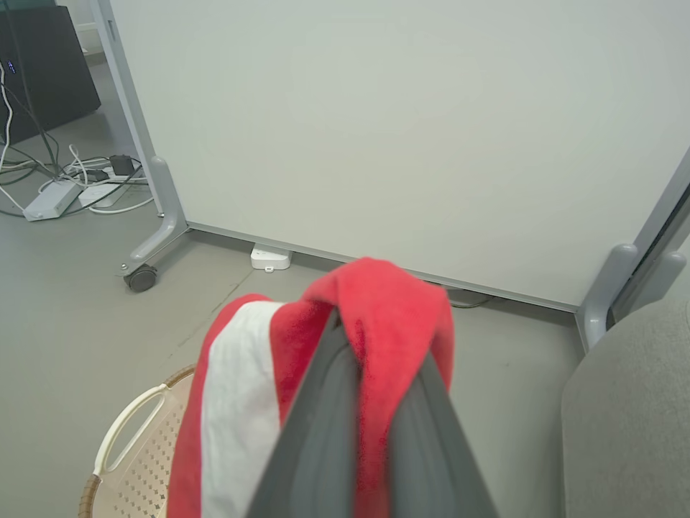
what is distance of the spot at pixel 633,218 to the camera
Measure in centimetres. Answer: 51.9 centimetres
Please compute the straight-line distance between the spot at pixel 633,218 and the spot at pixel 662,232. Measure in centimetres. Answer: 6.8 centimetres
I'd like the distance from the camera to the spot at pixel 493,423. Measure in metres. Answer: 0.564 metres
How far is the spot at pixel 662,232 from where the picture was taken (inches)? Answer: 20.8 inches
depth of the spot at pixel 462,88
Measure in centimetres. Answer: 49.9 centimetres
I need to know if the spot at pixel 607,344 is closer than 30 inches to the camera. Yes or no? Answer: Yes
